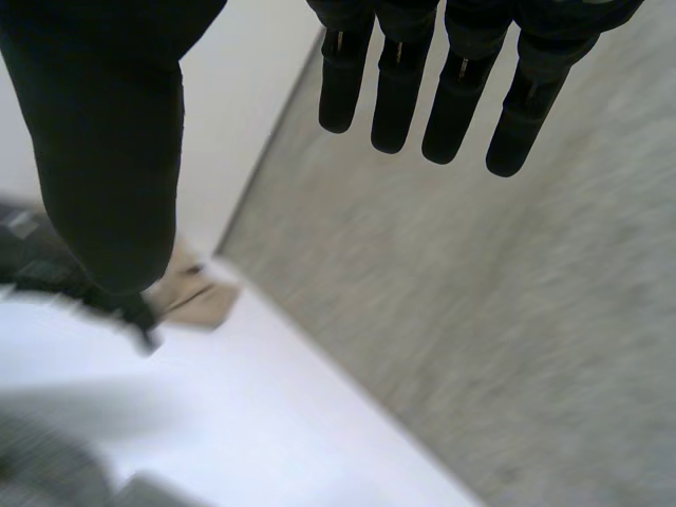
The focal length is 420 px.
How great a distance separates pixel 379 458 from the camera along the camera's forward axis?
592mm

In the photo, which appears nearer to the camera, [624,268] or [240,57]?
[624,268]

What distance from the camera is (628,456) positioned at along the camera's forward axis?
54.5 centimetres

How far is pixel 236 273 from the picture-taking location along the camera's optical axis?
98.1 centimetres

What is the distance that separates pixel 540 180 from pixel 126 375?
0.637 meters

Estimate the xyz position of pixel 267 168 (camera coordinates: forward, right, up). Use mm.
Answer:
(981, -156, 192)

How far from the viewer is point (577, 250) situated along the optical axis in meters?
0.598

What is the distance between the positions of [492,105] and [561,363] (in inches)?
16.63

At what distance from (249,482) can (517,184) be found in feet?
1.838

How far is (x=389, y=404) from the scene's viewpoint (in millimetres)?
748

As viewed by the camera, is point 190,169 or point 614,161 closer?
point 614,161

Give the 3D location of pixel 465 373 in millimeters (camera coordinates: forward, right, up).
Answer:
(676, 213, -201)

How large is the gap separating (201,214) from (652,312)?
841 millimetres

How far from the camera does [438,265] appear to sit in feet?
2.346

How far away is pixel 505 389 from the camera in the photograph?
0.639m

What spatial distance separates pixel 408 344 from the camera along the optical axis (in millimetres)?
736

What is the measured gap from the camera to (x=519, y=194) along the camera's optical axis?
0.652 metres

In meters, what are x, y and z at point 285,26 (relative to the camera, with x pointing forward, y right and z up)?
(0.840, -0.099, 0.453)

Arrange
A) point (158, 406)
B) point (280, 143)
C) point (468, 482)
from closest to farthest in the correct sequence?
point (158, 406) < point (468, 482) < point (280, 143)

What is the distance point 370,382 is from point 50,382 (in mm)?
512

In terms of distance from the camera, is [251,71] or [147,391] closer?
[147,391]

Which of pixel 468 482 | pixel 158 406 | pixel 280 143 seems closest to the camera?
pixel 158 406

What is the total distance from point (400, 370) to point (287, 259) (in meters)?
0.346
